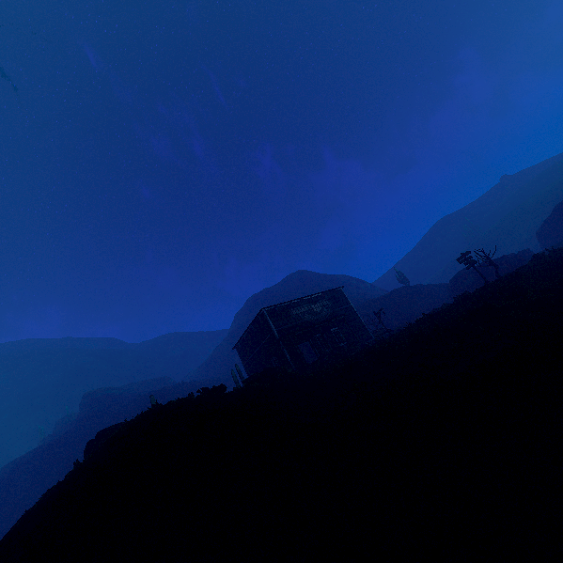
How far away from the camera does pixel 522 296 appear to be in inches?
560

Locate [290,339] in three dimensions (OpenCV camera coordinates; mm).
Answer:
(733, 4516, 23350)

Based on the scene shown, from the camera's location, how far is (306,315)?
1097 inches

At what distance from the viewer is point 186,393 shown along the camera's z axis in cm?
4979

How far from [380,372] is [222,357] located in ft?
204

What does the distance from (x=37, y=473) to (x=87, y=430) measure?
723 cm

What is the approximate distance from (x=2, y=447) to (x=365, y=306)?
79433 millimetres

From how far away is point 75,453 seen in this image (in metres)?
42.4

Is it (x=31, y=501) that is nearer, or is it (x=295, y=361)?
(x=295, y=361)

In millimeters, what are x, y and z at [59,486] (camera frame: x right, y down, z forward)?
(-7943, 7344, 10861)

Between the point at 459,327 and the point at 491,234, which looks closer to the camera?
the point at 459,327

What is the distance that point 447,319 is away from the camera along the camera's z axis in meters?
16.8

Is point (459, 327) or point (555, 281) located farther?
point (555, 281)

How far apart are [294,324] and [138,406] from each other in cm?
3539

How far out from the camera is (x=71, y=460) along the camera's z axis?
1641 inches

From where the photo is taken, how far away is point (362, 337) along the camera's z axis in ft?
95.6

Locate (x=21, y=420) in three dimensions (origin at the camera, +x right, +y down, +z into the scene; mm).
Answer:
(-59115, 31630, 68508)

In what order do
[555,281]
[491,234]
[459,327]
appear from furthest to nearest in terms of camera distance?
[491,234] > [555,281] > [459,327]

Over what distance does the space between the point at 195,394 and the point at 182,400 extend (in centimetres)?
4091

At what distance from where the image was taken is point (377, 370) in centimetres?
1362

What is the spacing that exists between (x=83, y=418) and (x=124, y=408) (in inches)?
324

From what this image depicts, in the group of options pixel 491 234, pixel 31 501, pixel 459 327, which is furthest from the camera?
pixel 491 234

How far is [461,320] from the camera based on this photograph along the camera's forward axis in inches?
526
